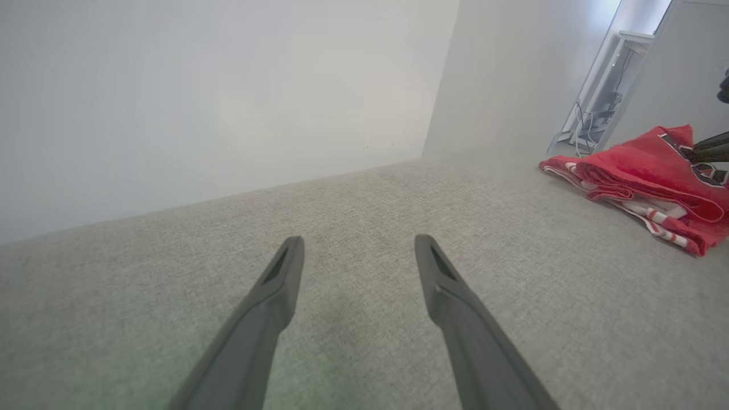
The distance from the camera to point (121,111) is 0.303 m.
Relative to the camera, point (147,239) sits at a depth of 0.157 m.
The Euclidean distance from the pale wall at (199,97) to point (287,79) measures 0.120 m.
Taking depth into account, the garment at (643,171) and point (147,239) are 0.458 m apart.
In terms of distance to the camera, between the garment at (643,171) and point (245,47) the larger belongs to point (245,47).
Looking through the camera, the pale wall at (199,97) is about 0.342 m away.
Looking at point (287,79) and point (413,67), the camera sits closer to point (287,79).
